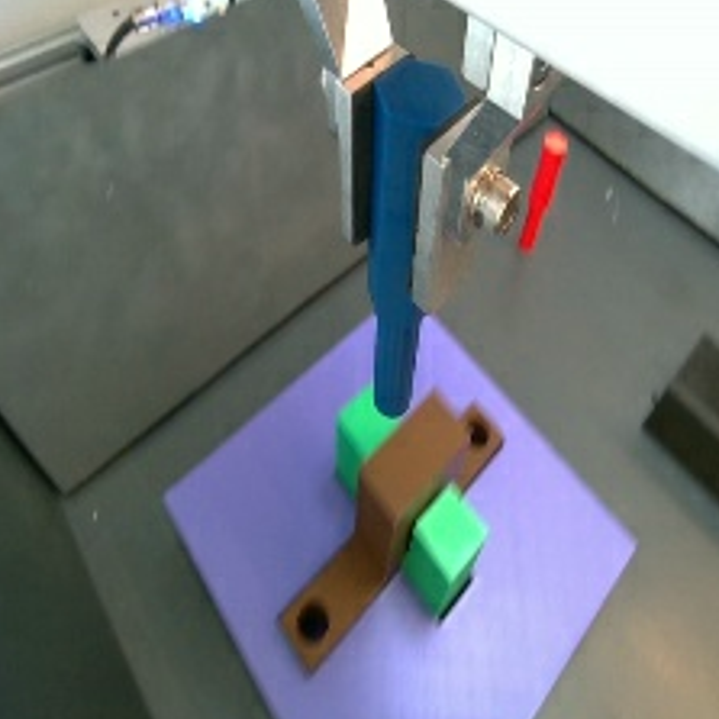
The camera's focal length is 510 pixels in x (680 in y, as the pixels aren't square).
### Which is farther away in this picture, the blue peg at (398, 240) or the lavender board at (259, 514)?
The lavender board, it's more distant.

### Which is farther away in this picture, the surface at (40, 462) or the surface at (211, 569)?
The surface at (40, 462), it's more distant.

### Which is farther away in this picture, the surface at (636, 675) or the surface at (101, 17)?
The surface at (101, 17), it's more distant.

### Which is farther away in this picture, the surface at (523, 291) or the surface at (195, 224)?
The surface at (523, 291), it's more distant.

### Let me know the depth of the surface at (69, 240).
37.7 cm, roughly.

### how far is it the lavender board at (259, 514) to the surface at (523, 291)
Roughly 32.1 cm.

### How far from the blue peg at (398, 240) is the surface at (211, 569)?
Roughly 23.8 cm in a straight line.

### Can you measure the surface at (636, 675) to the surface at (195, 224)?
~42.5 cm

